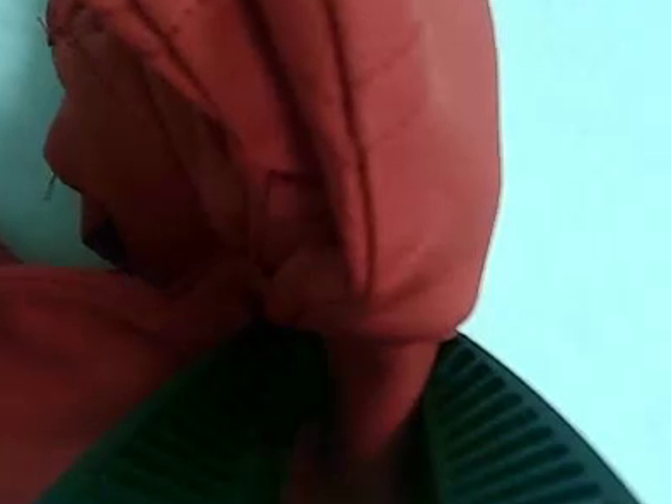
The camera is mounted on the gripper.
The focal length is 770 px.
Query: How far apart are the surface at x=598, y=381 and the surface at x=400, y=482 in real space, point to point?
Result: 6.8 centimetres
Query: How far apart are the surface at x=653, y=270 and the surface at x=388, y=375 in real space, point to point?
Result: 8.2 centimetres
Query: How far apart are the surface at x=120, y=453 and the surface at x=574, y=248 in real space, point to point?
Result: 10.8 centimetres
